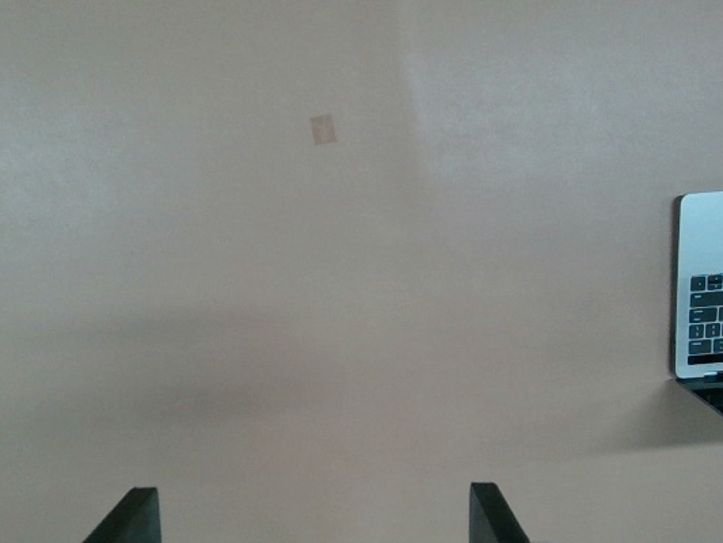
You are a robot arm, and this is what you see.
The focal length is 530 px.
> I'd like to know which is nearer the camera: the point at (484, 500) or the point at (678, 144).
point at (484, 500)
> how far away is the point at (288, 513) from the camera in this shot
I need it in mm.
620
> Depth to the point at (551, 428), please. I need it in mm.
614
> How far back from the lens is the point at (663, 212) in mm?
581
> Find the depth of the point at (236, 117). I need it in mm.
554
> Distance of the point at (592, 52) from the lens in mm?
553
